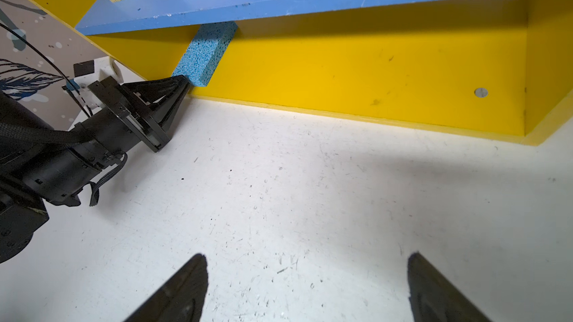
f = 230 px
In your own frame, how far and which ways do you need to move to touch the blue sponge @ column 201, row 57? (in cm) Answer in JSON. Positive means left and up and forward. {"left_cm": 17.4, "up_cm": 3.0, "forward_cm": 31.8}
